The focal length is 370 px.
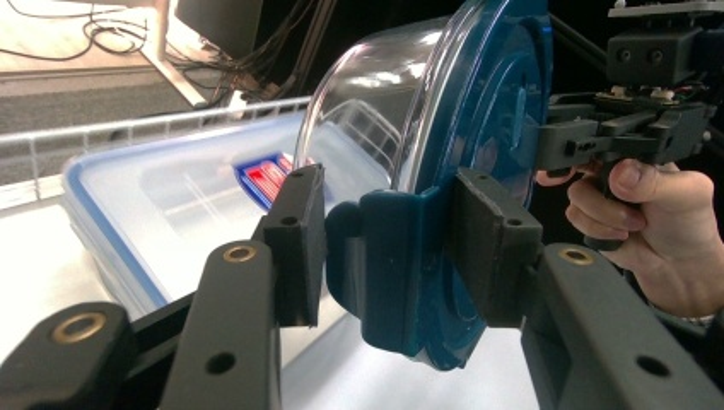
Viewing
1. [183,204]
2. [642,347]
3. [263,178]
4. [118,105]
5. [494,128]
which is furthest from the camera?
[118,105]

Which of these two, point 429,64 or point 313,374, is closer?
point 429,64

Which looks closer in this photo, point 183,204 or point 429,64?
point 429,64

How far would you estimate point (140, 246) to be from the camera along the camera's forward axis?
0.17m

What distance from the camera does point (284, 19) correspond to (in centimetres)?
158.8

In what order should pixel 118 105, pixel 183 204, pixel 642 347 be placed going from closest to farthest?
pixel 642 347
pixel 183 204
pixel 118 105

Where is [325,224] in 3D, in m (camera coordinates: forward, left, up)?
(0.119, 0.012, -0.006)

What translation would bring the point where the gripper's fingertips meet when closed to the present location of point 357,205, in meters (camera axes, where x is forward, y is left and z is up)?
(0.001, 0.011, 0.002)

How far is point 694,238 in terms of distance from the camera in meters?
0.23

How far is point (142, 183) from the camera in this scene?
19.3 centimetres

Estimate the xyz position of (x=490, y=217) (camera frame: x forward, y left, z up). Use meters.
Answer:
(0.086, -0.030, -0.003)

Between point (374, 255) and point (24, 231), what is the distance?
0.47m

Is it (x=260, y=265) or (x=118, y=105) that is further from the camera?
(x=118, y=105)

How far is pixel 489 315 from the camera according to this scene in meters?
0.09

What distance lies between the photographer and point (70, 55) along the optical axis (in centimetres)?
155.4

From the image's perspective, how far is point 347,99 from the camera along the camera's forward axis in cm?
14.5

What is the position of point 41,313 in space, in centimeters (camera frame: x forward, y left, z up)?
(35.5, 31.0, -10.4)

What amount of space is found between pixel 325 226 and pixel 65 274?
40.8 cm

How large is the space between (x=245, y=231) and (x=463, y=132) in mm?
136

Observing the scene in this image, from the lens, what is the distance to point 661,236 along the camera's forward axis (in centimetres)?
23.6

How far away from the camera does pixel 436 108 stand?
106mm

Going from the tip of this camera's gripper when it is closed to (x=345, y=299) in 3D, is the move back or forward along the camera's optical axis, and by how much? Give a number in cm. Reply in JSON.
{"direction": "forward", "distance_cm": 2.3}

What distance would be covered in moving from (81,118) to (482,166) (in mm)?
1653

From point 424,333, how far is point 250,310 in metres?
0.08

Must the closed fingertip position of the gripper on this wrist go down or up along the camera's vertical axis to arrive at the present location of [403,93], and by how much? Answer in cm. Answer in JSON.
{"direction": "up", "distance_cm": 3.9}

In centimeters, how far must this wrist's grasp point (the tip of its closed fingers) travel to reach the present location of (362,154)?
2.8

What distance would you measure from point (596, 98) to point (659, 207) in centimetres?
8.1
